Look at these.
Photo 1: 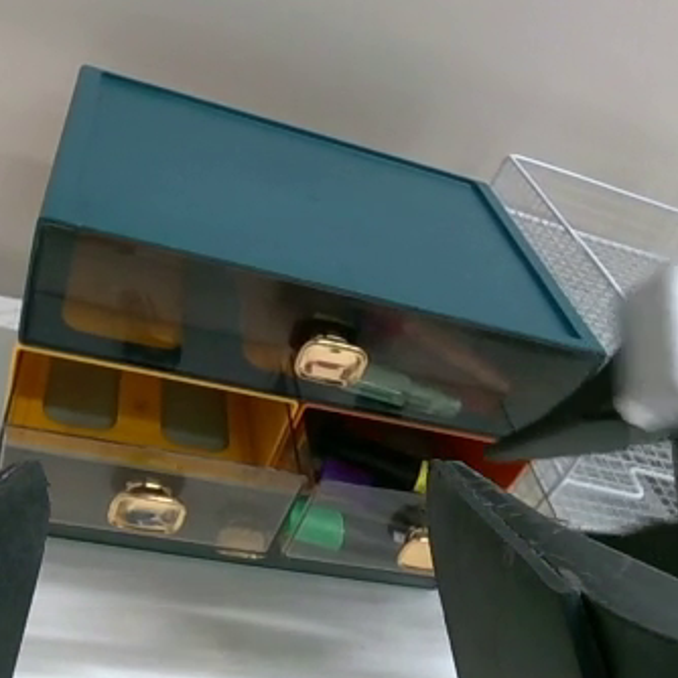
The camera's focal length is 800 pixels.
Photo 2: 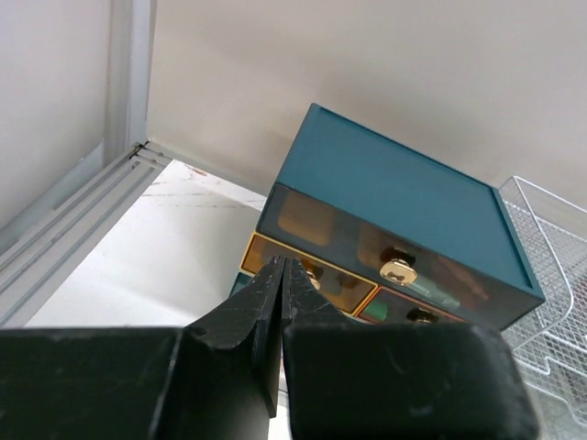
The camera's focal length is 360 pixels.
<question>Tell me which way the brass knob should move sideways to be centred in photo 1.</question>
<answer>right</answer>
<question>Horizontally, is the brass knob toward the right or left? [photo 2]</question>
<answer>right</answer>
